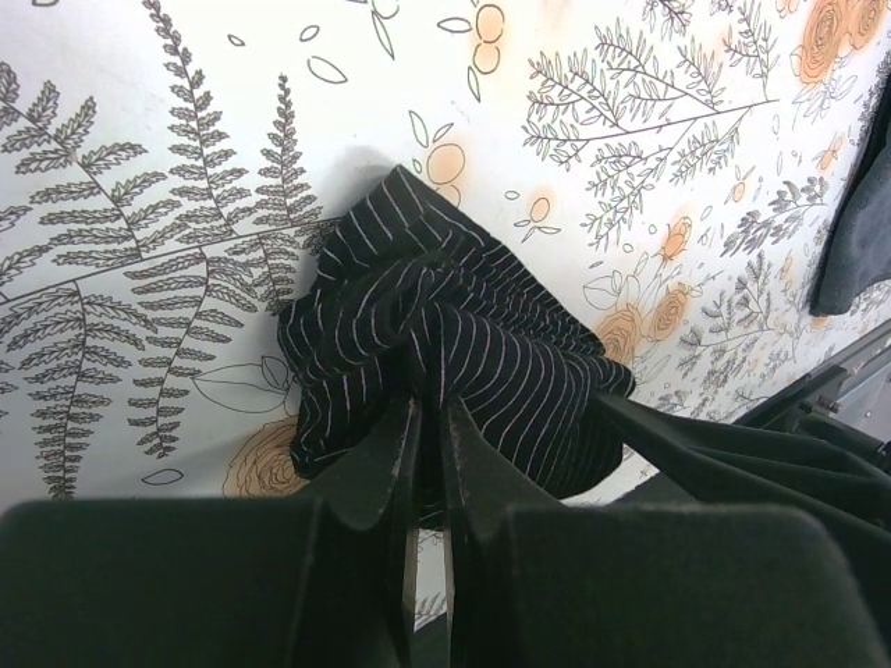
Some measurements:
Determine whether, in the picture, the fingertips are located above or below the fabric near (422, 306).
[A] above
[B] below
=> B
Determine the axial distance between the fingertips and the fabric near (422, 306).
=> 0.011 meters
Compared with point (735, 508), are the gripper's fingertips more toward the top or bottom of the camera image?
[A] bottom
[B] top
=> B
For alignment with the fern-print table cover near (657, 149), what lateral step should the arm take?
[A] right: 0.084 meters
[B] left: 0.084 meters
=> A
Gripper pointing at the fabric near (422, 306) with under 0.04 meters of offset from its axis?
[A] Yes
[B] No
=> A
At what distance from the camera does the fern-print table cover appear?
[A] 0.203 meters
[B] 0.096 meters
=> A
